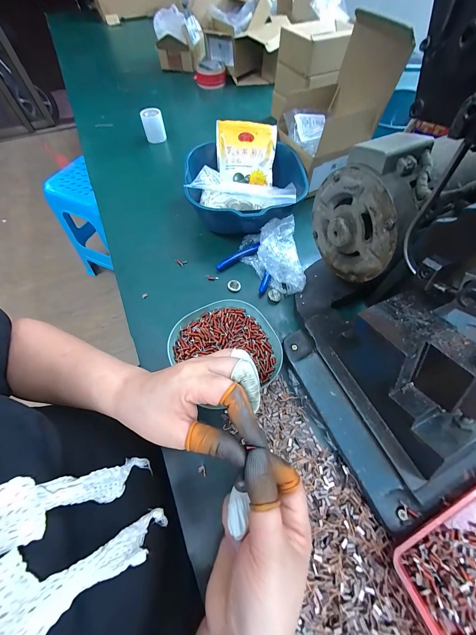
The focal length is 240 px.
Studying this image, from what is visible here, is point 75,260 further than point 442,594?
Yes

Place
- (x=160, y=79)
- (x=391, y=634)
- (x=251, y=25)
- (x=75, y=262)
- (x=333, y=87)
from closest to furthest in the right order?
(x=391, y=634) → (x=333, y=87) → (x=251, y=25) → (x=160, y=79) → (x=75, y=262)

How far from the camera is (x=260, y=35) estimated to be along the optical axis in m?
0.689

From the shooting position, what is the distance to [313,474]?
25.9 cm

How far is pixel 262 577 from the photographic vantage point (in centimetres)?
14.6

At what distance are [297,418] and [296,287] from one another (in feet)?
0.577

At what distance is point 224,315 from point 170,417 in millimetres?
170

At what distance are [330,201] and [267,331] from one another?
17.7 centimetres

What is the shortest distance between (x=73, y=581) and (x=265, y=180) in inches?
21.95

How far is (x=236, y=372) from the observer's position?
0.649 feet

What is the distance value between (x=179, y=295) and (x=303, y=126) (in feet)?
1.280

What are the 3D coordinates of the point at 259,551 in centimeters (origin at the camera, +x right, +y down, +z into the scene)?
(1.4, 14.9, 15.3)

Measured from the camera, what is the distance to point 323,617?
0.206m

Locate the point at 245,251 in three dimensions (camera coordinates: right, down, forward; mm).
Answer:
(13, -110, 407)

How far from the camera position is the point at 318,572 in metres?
0.218

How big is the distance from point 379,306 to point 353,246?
86 millimetres

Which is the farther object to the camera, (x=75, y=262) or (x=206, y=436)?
(x=75, y=262)

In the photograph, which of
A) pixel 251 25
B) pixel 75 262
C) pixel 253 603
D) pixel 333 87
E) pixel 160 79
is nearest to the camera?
pixel 253 603

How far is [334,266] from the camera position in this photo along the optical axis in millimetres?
321

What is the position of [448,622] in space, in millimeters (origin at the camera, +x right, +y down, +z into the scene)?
(178, 257, 203)

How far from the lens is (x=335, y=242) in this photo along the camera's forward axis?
28.6 centimetres

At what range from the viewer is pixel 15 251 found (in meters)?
1.504

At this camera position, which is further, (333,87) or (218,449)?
(333,87)
